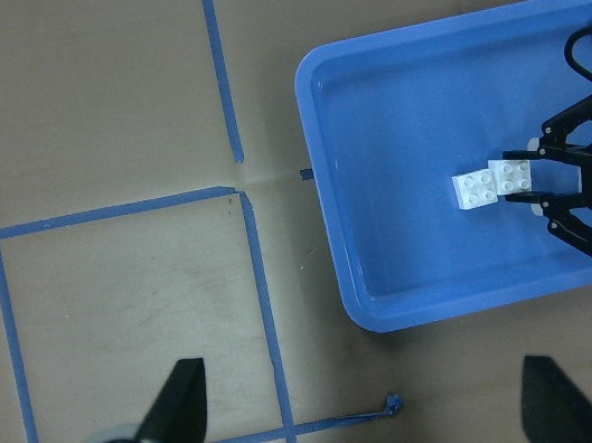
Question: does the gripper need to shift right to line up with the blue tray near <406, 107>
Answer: Yes

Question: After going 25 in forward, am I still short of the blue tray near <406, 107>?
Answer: No

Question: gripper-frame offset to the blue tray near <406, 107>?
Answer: Right 2.6 in, up 3.4 in, forward 13.7 in

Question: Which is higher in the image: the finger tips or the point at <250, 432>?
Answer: The finger tips

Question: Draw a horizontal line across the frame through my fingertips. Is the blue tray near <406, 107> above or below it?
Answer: Above

